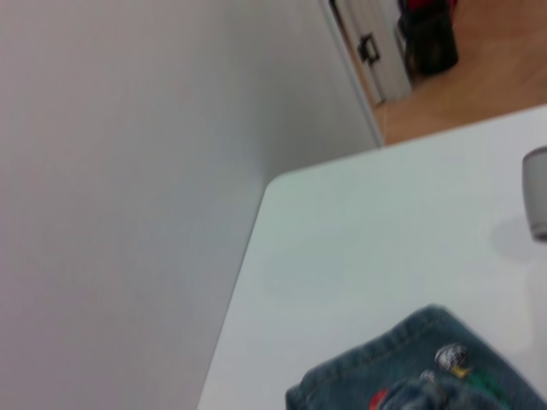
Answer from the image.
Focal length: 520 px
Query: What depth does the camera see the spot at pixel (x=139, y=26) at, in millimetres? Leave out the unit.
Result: 540
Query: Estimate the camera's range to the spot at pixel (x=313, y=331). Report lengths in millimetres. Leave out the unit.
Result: 504
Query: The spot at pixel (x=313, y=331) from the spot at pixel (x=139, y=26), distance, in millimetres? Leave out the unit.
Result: 356
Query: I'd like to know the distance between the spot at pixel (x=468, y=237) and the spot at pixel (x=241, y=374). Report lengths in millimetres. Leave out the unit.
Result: 255
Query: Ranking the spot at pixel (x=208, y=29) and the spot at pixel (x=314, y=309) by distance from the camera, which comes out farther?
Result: spot at pixel (x=208, y=29)
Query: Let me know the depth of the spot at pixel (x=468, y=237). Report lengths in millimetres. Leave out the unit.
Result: 506
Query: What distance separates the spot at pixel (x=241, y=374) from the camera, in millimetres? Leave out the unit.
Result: 505
